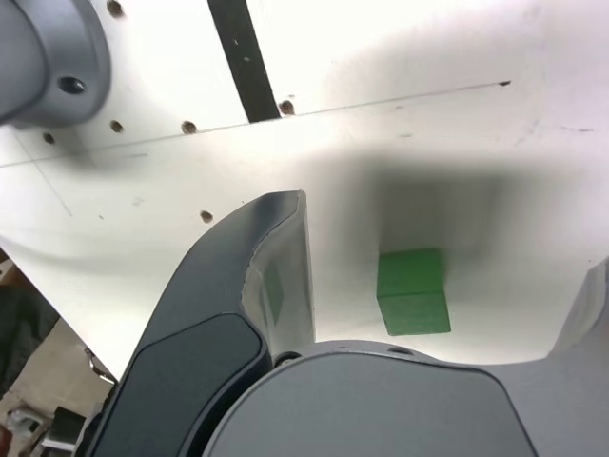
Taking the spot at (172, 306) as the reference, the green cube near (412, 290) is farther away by 143 millimetres.
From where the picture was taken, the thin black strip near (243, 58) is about 197 millimetres away.
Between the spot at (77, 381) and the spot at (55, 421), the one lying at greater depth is the spot at (77, 381).
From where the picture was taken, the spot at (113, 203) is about 280 millimetres away.
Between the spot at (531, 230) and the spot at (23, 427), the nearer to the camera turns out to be the spot at (531, 230).
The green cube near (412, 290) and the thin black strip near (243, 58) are 163 millimetres apart.
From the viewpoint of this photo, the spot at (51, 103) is 214 millimetres away.
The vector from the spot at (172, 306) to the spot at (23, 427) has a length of 3383 millimetres.
